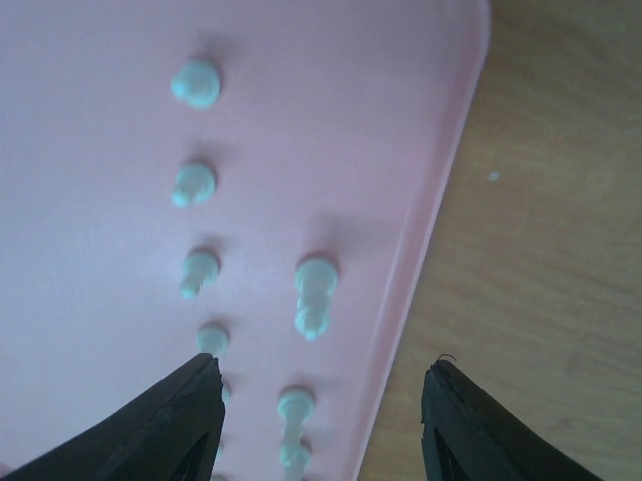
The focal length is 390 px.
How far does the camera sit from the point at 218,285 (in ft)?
0.599

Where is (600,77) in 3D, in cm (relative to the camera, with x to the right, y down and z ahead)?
(10.6, -6.2, 14.8)

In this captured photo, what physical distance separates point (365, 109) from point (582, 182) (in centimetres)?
9.8

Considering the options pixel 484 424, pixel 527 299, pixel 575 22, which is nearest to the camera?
pixel 484 424

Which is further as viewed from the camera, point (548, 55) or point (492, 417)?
point (548, 55)

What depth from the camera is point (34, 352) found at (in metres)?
0.199

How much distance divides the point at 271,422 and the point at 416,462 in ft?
0.301

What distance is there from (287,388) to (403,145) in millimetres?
136

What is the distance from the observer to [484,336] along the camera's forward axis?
0.196 m

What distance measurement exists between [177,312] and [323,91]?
0.122 m

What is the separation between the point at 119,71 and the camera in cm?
14.6

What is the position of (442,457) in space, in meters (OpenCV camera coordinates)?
(0.025, 0.045, 0.080)

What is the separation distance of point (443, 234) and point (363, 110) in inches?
2.58

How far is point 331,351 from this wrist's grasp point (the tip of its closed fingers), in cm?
10.5

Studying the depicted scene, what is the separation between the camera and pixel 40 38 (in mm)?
141

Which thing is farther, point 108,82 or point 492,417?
point 108,82

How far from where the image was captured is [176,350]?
0.648 ft

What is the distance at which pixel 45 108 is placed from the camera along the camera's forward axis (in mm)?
151

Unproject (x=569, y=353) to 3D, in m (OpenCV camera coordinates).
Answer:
(0.127, 0.058, 0.200)

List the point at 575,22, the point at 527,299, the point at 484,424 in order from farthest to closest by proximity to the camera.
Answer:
the point at 527,299, the point at 575,22, the point at 484,424

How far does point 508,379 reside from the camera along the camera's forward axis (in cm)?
20.7

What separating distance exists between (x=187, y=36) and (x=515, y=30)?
0.119 meters

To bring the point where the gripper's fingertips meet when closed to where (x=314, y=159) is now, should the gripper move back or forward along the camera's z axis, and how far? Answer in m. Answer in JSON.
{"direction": "forward", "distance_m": 0.064}

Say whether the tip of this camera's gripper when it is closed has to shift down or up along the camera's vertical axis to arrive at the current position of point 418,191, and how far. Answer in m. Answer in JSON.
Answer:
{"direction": "up", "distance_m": 0.054}

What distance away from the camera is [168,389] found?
69mm

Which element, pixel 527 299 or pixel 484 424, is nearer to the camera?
pixel 484 424

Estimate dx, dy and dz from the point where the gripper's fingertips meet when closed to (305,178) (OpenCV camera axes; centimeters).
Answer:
(-0.8, -5.9, 6.7)
